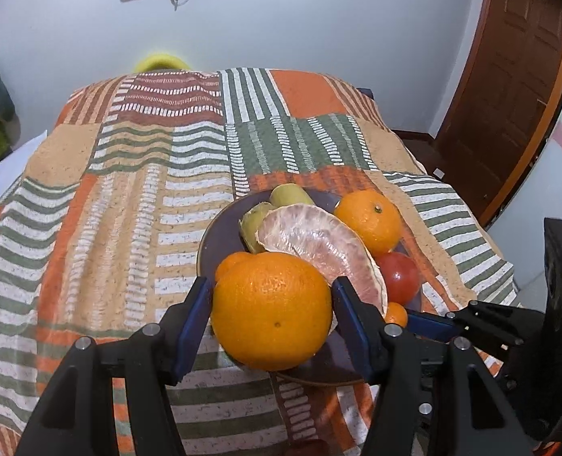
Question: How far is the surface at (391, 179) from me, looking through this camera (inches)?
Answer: about 13.0 inches

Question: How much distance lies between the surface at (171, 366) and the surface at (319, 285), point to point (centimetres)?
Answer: about 7.4 centimetres

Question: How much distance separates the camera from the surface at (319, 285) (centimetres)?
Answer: about 11.3 centimetres

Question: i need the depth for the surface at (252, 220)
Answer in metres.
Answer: about 0.187 metres

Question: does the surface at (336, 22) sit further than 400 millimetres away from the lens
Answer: yes

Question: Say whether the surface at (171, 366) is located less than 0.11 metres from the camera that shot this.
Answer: yes

